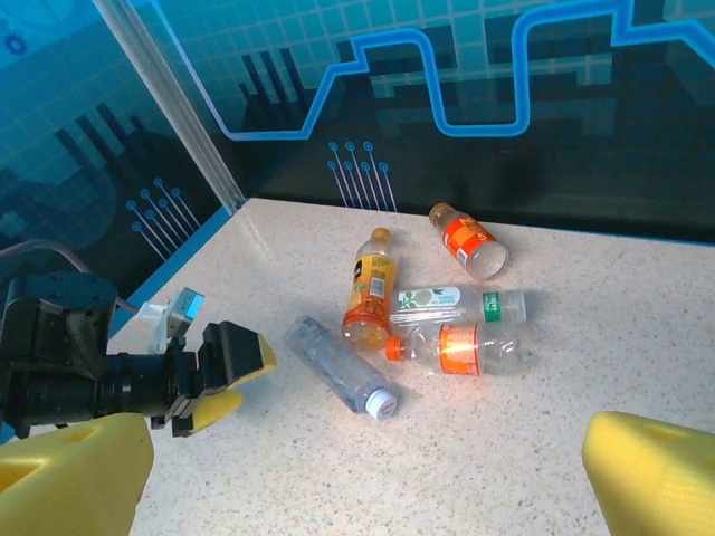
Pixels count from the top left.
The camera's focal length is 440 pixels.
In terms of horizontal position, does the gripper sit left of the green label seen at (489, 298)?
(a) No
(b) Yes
(b) Yes
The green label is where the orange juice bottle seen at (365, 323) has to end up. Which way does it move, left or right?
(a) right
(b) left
(a) right
